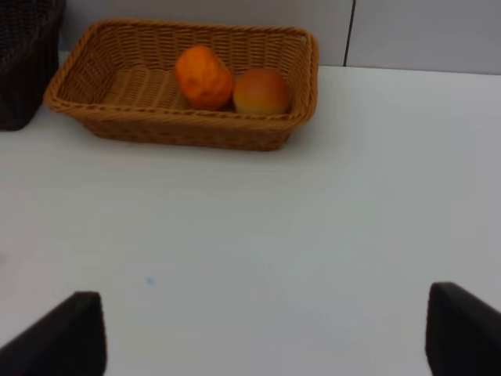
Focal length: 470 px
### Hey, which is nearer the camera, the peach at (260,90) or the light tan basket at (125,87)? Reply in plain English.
Pretty sure it's the peach.

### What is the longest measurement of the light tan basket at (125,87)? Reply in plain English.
I'd say 0.275 metres.

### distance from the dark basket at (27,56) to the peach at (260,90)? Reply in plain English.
My estimate is 0.245 metres.

